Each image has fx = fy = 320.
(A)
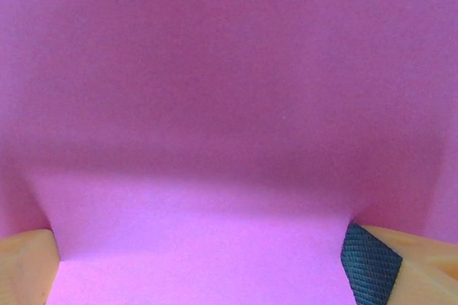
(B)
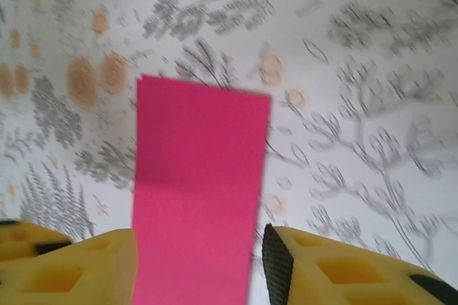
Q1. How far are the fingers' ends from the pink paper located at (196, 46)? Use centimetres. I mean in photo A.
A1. 5.7 cm.

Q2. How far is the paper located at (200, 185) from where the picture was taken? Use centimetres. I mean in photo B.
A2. 19.1 cm.

